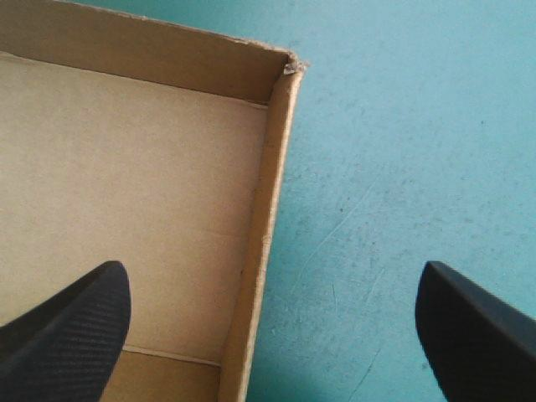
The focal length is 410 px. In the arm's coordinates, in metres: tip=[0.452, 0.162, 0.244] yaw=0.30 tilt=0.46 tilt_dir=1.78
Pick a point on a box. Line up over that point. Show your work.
Box: at (146, 127)
Spot straight below the gripper: (264, 268)
Offset right in the image ~ -0.078 m
Offset up in the image ~ 0.081 m
Image right, in the arm's axes = (cos(yaw), sin(yaw)) = (cos(0.30), sin(0.30)) = (0.955, 0.296)
Image up, in the arm's axes = (-sin(yaw), cos(yaw)) = (-0.296, 0.955)
Move = offset right * image right + offset up * image up = -0.078 * (0.955, 0.296) + 0.081 * (-0.296, 0.955) = (-0.098, 0.054) m
Target = tip + move = (0.452, 0.162) + (-0.098, 0.054) = (0.354, 0.216) m
Length of the move = sqrt((-0.098)**2 + 0.054**2) = 0.112 m
Lined up before moving (within 0.02 m)? 0.112 >= 0.02, so no
